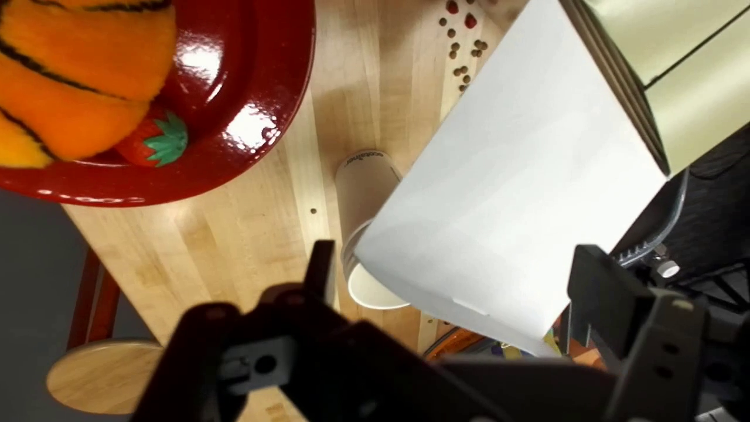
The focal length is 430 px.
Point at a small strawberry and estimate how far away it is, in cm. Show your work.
Pixel: (152, 147)
Edge pixels: (135, 164), (177, 117)
Span in the image = √((177 - 135)² + (164 - 117)²) = 63 px
Real span ≈ 4.1 cm
Distance from the camera = focal length · real span / span in the image = 430 · 4.1 / 63 = 28.0 cm
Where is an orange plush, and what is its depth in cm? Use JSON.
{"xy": [87, 48], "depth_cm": 18.1}
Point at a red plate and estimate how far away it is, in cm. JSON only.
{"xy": [235, 85], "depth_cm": 29.3}
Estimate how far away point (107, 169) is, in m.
0.306
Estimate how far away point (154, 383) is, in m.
0.083
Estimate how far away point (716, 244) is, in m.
2.682
